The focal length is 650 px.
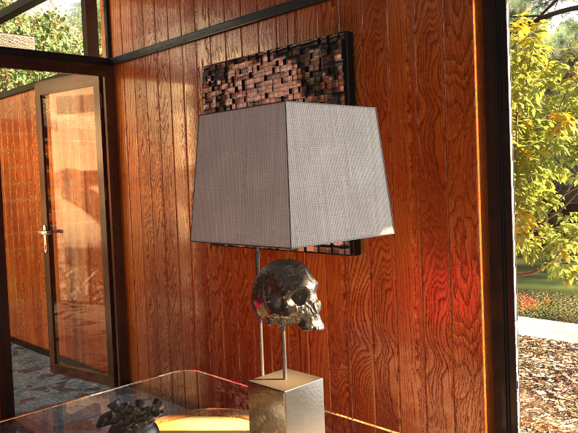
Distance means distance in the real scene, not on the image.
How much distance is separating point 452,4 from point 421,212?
2.40ft

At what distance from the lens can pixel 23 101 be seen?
478cm

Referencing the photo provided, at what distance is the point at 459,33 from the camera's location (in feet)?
7.15

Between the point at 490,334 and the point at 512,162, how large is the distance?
60 cm

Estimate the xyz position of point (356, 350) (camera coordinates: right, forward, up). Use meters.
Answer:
(0.27, 2.61, -0.54)

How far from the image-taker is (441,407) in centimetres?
234

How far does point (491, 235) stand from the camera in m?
2.22

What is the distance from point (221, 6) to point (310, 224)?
2.14 metres

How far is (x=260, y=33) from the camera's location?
2886mm

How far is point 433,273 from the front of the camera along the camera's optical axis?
233 centimetres

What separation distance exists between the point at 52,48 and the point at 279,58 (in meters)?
1.58

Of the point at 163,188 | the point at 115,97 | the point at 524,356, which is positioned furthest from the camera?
the point at 115,97

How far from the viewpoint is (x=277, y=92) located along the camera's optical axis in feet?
9.00

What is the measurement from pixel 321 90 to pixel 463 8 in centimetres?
65

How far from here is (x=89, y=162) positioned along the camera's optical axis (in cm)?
396

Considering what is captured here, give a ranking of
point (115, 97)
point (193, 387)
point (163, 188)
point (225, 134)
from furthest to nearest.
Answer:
point (115, 97)
point (163, 188)
point (193, 387)
point (225, 134)

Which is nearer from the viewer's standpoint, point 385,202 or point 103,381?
point 385,202

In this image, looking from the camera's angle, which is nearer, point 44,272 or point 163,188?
point 163,188

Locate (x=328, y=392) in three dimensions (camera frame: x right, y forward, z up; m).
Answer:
(0.17, 2.74, -0.74)

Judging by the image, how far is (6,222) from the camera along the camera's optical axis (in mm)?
5172

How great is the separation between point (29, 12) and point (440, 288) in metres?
2.66

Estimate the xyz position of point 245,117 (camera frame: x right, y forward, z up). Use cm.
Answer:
(-9, 129, 20)

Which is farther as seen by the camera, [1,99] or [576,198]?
[1,99]
